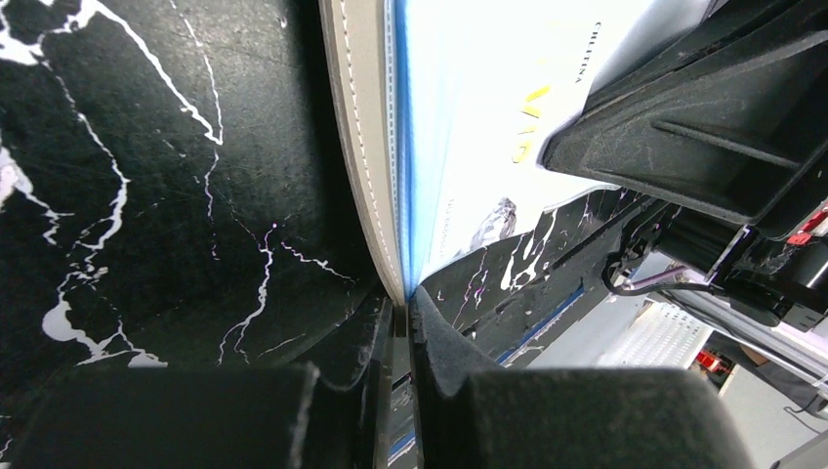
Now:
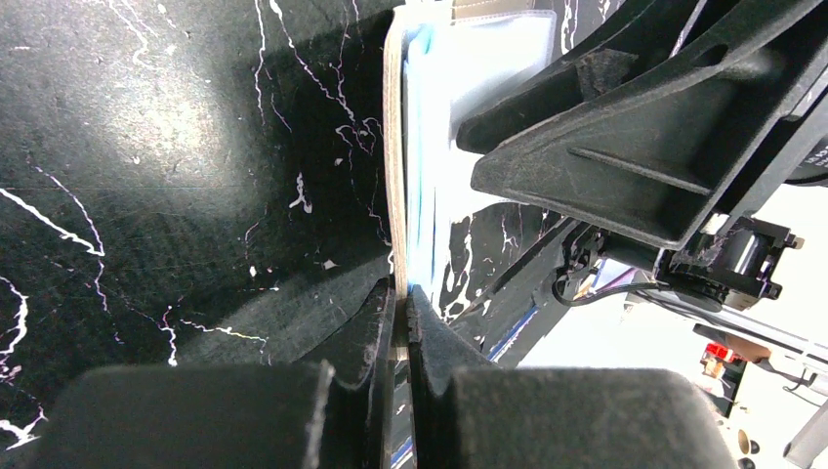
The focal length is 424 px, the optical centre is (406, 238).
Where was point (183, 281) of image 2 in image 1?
[294, 196]
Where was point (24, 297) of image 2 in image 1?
[126, 180]
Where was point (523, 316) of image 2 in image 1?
[569, 297]
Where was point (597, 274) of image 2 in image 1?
[638, 268]
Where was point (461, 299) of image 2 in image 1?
[530, 269]
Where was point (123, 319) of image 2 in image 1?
[225, 230]
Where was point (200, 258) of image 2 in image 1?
[317, 171]
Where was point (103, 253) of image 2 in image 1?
[220, 141]
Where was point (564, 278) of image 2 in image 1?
[617, 265]
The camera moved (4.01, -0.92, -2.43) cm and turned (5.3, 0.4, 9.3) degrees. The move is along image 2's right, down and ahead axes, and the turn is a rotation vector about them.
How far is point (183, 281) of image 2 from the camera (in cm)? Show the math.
Same point in image 1: (294, 196)
Lens distortion: small
Without the rotation = (294, 196) rotated by (-5.3, -0.4, -9.3) degrees = (289, 254)
Parallax in x = 289 - 183 = 106 px
Pixels from centre = 289 - 406 = -117 px
Depth = (focal length · move right - pixels from centre · move ahead) / parallax = (424 · 4.01 - (-117) · (-2.43)) / 106 = (1700.24 - 284.31) / 106 = 1415.93 / 106 = 13.4 cm
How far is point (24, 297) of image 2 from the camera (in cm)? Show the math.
Same point in image 1: (126, 180)
Lens distortion: small
Without the rotation = (126, 180) rotated by (-5.3, -0.4, -9.3) degrees = (120, 265)
Parallax in x = 120 - 24 = 96 px
Pixels from centre = 120 - 406 = -286 px
Depth = (focal length · move right - pixels from centre · move ahead) / parallax = (424 · 4.01 - (-286) · (-2.43)) / 96 = (1700.24 - 694.98) / 96 = 1005.26 / 96 = 10.5 cm
